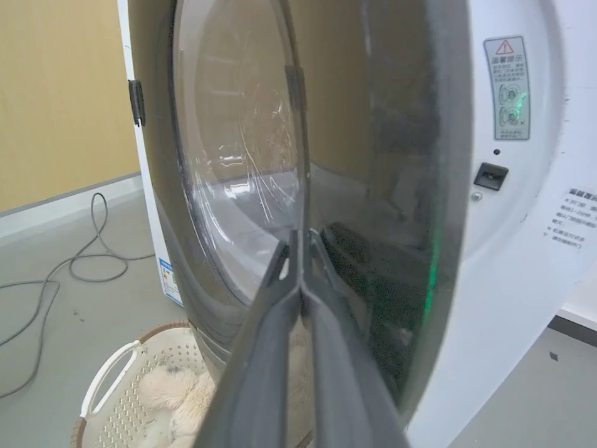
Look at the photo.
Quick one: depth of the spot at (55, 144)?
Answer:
890 mm
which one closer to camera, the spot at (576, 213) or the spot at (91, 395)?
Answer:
the spot at (576, 213)
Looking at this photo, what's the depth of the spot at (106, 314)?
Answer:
687 mm
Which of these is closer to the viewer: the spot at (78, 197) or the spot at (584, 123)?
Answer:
the spot at (584, 123)
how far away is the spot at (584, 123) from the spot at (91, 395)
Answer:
573 mm
